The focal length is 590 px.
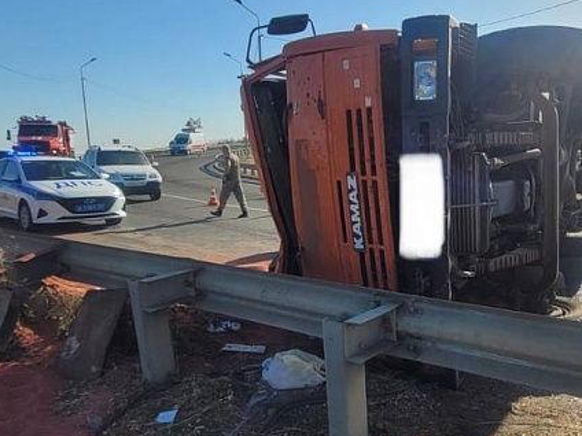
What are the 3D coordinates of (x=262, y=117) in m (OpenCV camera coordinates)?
(-0.22, -0.83, 4.84)

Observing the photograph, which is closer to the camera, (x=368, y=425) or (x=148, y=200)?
(x=368, y=425)

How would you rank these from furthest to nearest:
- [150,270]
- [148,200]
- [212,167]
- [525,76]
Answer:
[212,167]
[148,200]
[150,270]
[525,76]

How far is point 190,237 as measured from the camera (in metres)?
12.1

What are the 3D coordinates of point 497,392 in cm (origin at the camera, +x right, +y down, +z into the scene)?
(138, 117, 381)

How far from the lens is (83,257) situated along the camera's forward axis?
527 cm

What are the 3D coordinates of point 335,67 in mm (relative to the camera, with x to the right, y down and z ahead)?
(302, -1010, 3884)

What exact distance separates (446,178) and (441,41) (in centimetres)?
86

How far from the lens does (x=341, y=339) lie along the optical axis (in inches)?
112

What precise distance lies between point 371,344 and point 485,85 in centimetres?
214

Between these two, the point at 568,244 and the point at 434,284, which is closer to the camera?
the point at 434,284

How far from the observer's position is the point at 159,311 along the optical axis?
164 inches

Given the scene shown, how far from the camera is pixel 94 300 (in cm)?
493

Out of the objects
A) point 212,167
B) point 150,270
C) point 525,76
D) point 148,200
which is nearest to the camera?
point 525,76

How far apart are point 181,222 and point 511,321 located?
1268 centimetres

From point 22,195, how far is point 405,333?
12.0m

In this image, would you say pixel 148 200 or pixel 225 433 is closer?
pixel 225 433

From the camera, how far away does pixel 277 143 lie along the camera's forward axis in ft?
15.9

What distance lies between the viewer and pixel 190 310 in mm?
5584

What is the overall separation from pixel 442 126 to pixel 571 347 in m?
1.66

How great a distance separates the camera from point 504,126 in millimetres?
4330

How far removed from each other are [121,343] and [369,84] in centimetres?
289

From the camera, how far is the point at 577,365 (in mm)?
2283
